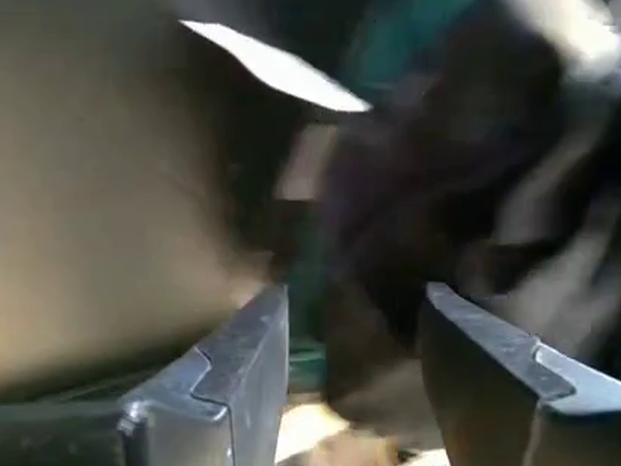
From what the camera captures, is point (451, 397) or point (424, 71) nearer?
point (451, 397)

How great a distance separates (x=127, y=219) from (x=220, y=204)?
0.036 m

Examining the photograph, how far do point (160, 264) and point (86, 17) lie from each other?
9.7cm

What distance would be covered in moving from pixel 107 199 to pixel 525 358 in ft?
0.455

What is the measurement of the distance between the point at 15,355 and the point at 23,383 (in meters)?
0.018

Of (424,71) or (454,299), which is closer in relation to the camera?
(454,299)

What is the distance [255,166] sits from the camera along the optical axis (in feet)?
0.620

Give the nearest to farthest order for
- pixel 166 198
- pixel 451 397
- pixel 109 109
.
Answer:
pixel 451 397, pixel 109 109, pixel 166 198

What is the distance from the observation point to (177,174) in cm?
17.2

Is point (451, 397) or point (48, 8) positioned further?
point (48, 8)

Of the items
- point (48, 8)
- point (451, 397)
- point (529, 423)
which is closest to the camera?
point (529, 423)

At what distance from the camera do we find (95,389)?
0.216 meters

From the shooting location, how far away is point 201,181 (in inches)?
7.07

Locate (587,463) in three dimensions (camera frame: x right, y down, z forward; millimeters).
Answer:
(28, 24, 51)

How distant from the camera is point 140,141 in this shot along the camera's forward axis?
15.6 centimetres

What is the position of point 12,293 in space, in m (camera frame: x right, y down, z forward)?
(-0.101, 0.020, 0.166)

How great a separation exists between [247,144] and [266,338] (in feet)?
0.378

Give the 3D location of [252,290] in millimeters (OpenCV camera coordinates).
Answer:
(-28, 27, 237)

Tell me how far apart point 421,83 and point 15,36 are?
0.104 metres

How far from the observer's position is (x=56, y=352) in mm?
193

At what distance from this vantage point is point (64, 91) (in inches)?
5.28

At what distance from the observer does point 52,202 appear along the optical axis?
0.153 meters

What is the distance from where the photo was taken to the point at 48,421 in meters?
0.036
